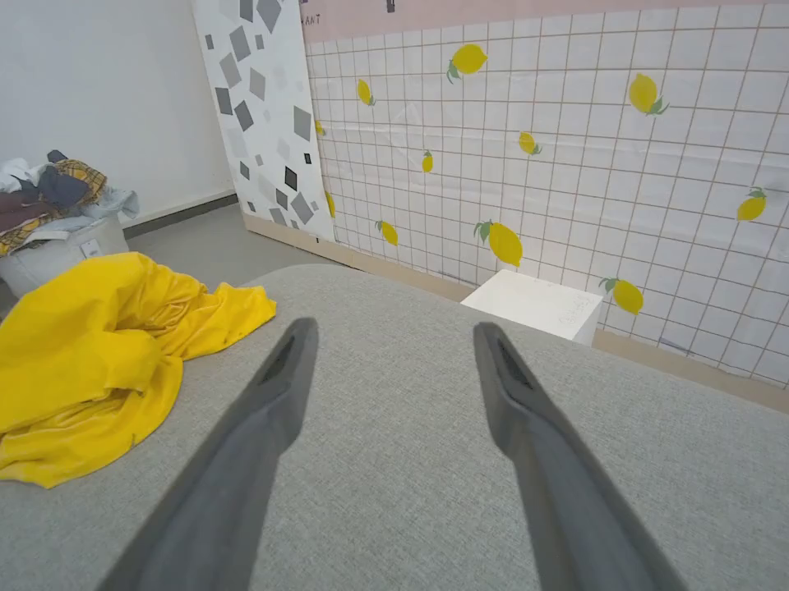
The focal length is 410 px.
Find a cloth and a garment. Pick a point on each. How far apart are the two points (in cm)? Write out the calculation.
Cloth: at (69, 396), depth: about 27.3 cm
Garment: at (3, 210), depth: about 100.5 cm
Difference in the image plane: about 81.1 cm
Depth difference = 100.5 - 27.3 = 73.2 cm
Straight-line distance = sqrt(difference in the image plane^2 + depth difference^2) = sqrt(81.1^2 + 73.2^2) = 109.2 cm
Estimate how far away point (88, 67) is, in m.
1.445
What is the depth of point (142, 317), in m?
0.335
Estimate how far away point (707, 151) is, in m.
0.594
